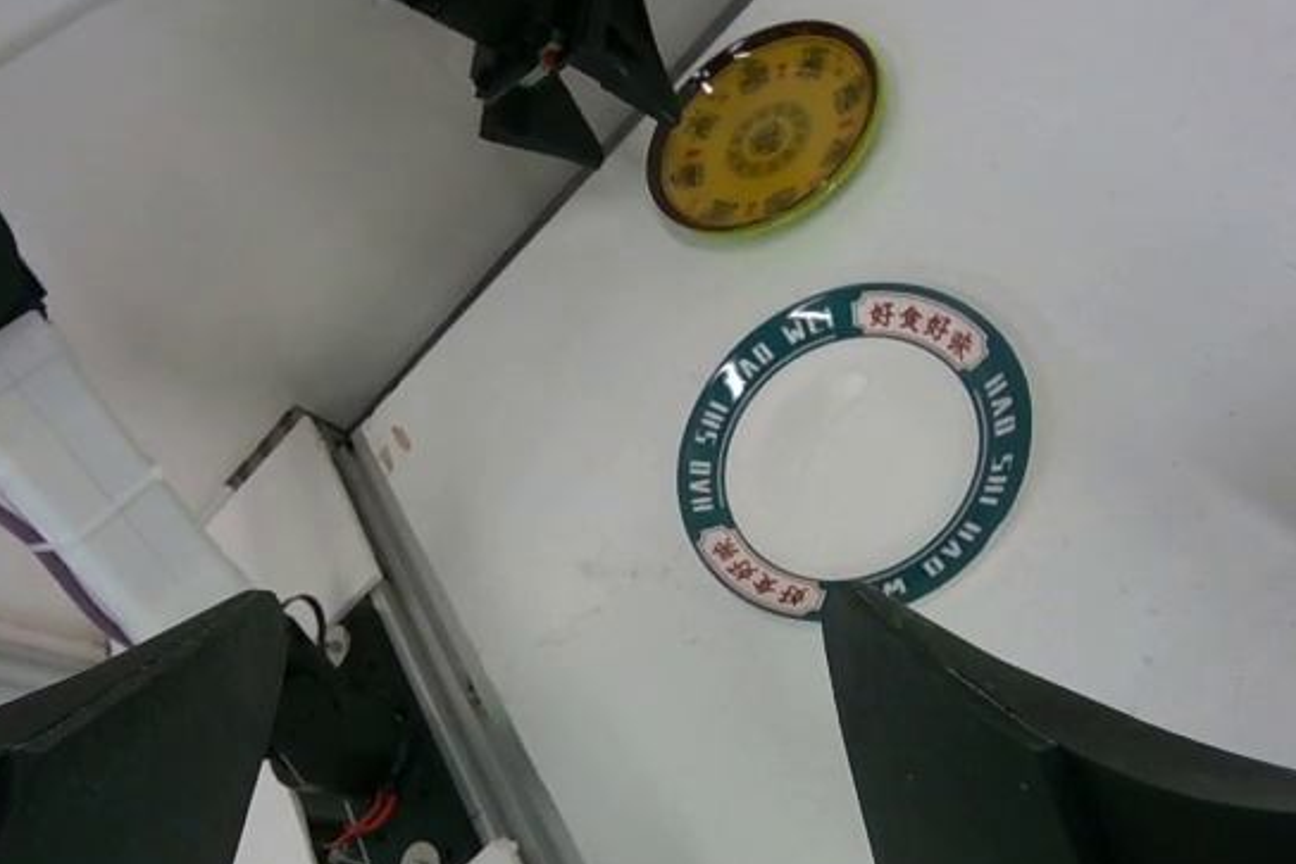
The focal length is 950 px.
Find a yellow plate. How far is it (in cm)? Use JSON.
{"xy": [784, 108], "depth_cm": 57.6}
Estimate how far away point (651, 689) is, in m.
0.492
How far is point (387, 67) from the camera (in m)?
0.637
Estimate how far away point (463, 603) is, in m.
0.592
